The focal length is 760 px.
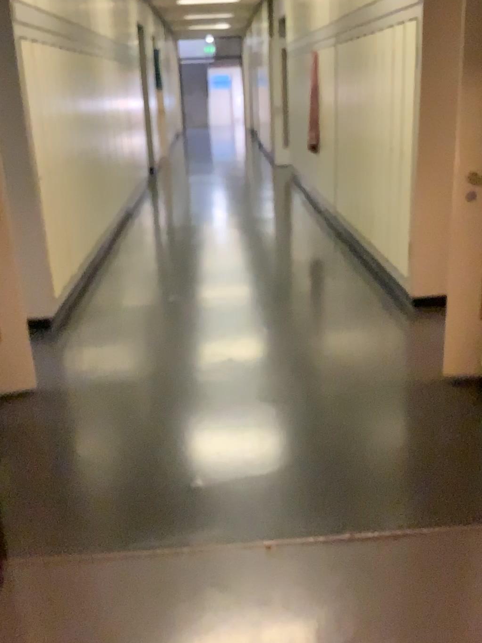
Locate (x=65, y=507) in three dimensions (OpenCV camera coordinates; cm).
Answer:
(-66, 70, 285)

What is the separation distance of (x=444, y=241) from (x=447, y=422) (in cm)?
166

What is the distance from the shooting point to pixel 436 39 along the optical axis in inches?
181

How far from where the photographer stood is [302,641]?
209 centimetres

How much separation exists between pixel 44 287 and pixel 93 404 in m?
1.37

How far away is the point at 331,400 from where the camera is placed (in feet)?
12.2

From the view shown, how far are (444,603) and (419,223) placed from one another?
313 cm

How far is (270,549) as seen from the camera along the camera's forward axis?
2535 millimetres

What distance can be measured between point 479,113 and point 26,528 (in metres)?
2.69

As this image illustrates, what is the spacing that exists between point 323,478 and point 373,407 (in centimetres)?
73

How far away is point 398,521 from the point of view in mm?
2661

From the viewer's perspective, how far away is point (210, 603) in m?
2.28

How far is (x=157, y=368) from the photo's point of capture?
4220mm

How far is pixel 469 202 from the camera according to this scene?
12.4 feet

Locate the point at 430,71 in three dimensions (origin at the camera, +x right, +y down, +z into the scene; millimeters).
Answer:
(1148, -1514, 4701)

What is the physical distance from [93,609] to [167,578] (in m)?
0.26

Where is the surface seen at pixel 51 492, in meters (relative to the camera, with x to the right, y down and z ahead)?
(-0.74, 0.67, 2.96)

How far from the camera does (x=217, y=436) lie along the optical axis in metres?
3.39
